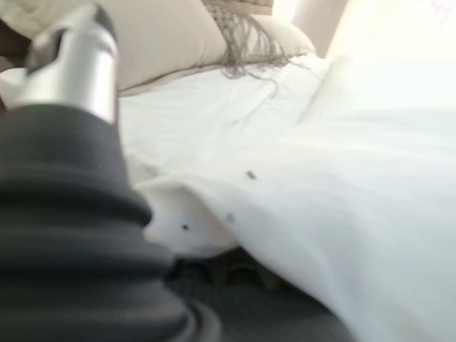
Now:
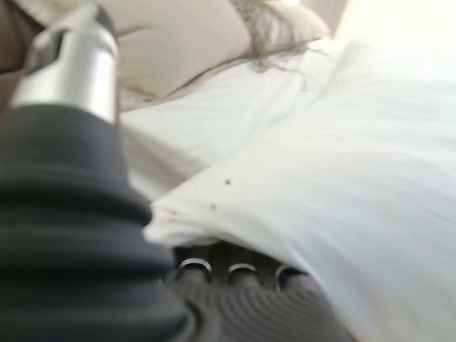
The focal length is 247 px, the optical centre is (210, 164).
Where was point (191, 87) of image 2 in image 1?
[151, 86]
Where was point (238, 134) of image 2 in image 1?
[187, 133]
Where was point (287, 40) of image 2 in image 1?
[266, 51]
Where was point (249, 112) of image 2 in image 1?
[207, 112]
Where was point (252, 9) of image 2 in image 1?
[230, 17]
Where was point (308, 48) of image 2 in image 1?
[290, 62]
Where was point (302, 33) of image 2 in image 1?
[284, 47]
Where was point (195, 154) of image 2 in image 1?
[135, 152]
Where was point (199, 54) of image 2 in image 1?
[163, 53]
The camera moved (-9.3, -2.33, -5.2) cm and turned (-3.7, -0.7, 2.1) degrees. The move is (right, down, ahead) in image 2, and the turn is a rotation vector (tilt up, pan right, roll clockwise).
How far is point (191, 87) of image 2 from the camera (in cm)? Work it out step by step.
Match in image 1: (151, 86)
Lens distortion: small
With the camera's turn undone = (151, 86) rotated by (3.7, 0.7, -2.1) degrees = (150, 71)
Shift in x = 150 - 191 = -41 px
Pixels from centre = 150 - 210 = -60 px
Depth = (focal length × move right - pixels from centre × move ahead) / shift = (247 × (-9.3) - (-60) × (-5.2)) / (-41) = (-2297.1 - 312) / (-41) = -2609.1 / (-41) = 63.6 cm
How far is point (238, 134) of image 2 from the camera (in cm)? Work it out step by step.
Match in image 1: (187, 133)
Lens distortion: small
With the camera's turn undone = (187, 133) rotated by (3.7, 0.7, -2.1) degrees = (188, 118)
Shift in x = 188 - 238 = -50 px
Pixels from centre = 188 - 210 = -22 px
Depth = (focal length × move right - pixels from centre × move ahead) / shift = (247 × (-9.3) - (-22) × (-5.2)) / (-50) = (-2297.1 - 114.4) / (-50) = -2411.5 / (-50) = 48.2 cm
